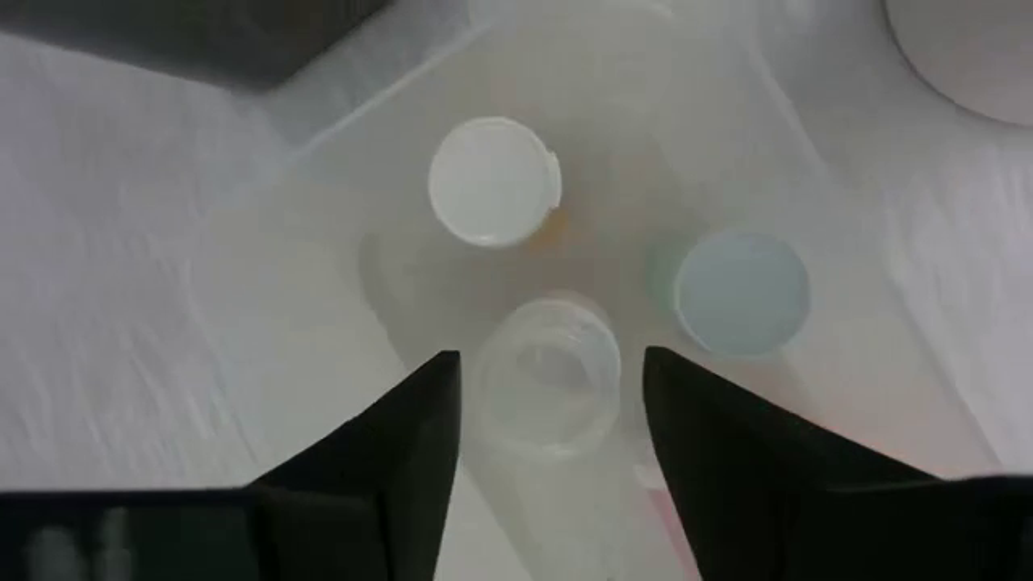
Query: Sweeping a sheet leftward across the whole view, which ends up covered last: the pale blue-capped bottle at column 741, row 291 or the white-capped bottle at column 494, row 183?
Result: the white-capped bottle
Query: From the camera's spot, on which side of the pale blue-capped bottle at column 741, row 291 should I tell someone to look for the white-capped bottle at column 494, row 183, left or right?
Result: left
